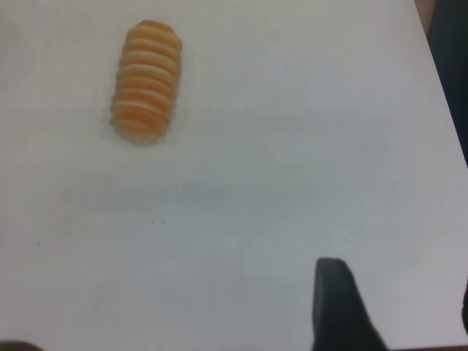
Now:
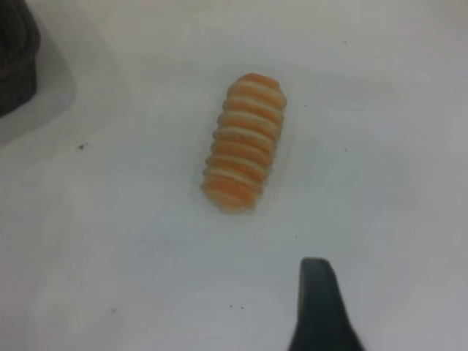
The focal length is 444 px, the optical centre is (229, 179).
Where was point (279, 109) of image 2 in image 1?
[176, 48]
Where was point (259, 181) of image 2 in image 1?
[165, 110]
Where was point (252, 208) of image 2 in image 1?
[161, 135]
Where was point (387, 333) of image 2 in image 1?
[290, 223]
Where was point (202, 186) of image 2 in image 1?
[111, 122]
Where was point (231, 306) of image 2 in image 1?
[152, 222]
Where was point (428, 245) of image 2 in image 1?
[317, 150]
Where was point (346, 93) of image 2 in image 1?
[235, 37]
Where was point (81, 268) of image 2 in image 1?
[0, 210]
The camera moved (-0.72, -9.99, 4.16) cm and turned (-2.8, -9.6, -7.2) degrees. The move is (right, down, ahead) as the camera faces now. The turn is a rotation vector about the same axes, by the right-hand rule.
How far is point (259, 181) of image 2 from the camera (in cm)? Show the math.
Same point in image 1: (165, 110)
Lens distortion: small
Without the rotation = (165, 110) rotated by (2.8, 9.6, 7.2) degrees = (250, 85)
Disparity in y = 85 − 181 = -96 px
Pixels from centre = 85 − 179 = -94 px
Depth = (focal length × move down − pixels from centre × move ahead) ÷ disparity = (444 × (-9.99) − (-94) × 4.16) ÷ (-96) = (-4435.56 − (-391.04)) ÷ (-96) = -4044.52 ÷ (-96) = 42.1 cm
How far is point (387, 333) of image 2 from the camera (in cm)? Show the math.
Same point in image 1: (290, 223)
Lens distortion: small
Without the rotation = (290, 223) rotated by (2.8, 9.6, 7.2) degrees = (363, 215)
Disparity in y = 215 − 333 = -118 px
Pixels from centre = 215 − 179 = 36 px
Depth = (focal length × move down − pixels from centre × move ahead) ÷ disparity = (444 × (-9.99) − 36 × 4.16) ÷ (-118) = (-4435.56 − 149.76) ÷ (-118) = -4585.32 ÷ (-118) = 38.9 cm
